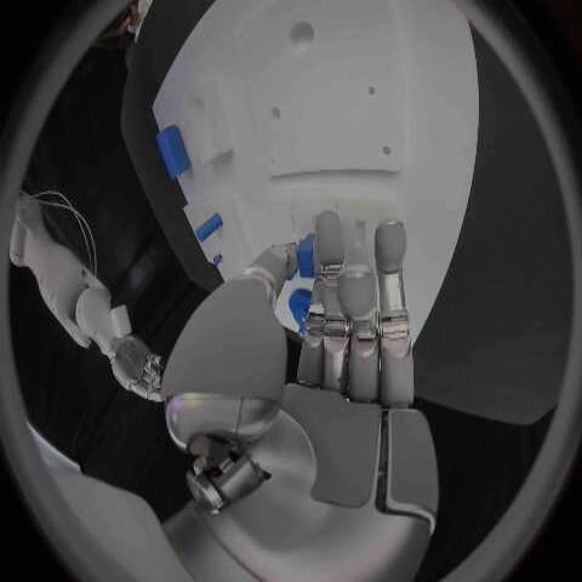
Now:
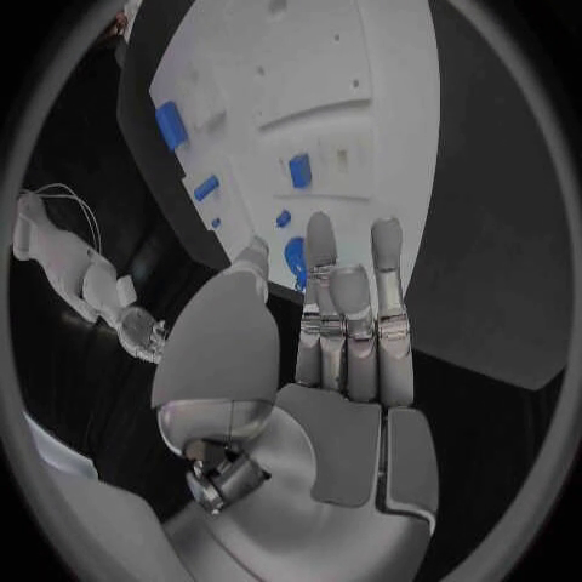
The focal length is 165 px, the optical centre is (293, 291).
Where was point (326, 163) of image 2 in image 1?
[343, 229]
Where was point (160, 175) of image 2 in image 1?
[161, 196]
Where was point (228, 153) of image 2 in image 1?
[234, 194]
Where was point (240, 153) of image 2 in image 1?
[248, 197]
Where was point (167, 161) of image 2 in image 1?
[169, 185]
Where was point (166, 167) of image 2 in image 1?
[168, 190]
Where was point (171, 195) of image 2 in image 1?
[172, 219]
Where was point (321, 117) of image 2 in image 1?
[341, 178]
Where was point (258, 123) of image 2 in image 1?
[270, 172]
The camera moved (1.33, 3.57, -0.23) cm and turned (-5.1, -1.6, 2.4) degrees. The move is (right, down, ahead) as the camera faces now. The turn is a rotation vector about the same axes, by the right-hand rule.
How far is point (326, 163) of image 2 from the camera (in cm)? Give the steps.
Same point in image 1: (343, 229)
Lens distortion: too large to triangulate
Estimated depth ≈ 12.5 cm
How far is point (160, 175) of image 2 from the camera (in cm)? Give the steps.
Same point in image 1: (161, 196)
Lens distortion: too large to triangulate
Estimated depth ≈ 29.8 cm
